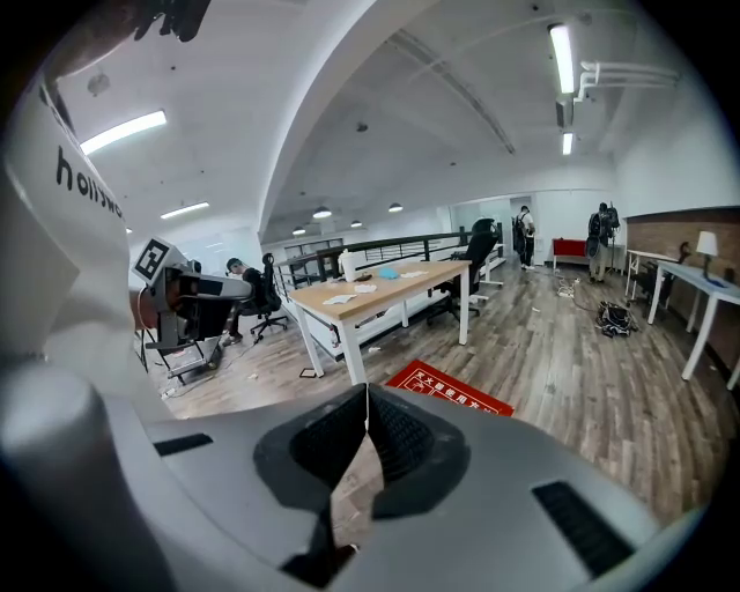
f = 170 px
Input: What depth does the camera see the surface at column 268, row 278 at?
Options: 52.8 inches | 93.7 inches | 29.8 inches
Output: 93.7 inches
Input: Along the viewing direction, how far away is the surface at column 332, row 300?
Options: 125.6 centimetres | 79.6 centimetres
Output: 79.6 centimetres
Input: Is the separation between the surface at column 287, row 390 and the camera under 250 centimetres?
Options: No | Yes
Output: Yes
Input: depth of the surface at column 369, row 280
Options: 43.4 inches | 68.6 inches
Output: 43.4 inches
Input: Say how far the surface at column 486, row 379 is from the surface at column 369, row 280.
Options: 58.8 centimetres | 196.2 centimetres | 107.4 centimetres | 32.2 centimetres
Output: 107.4 centimetres
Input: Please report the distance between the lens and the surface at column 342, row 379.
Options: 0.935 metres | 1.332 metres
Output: 1.332 metres
